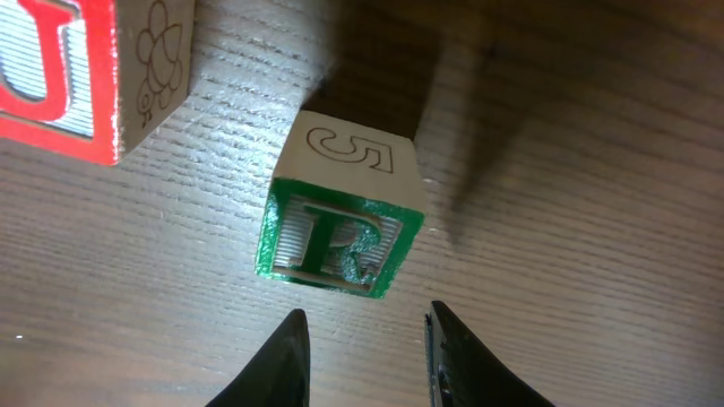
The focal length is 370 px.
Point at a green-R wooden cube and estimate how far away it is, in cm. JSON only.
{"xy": [345, 201], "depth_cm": 6.8}
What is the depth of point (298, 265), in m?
0.078
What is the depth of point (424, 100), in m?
0.088
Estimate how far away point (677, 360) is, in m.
0.150
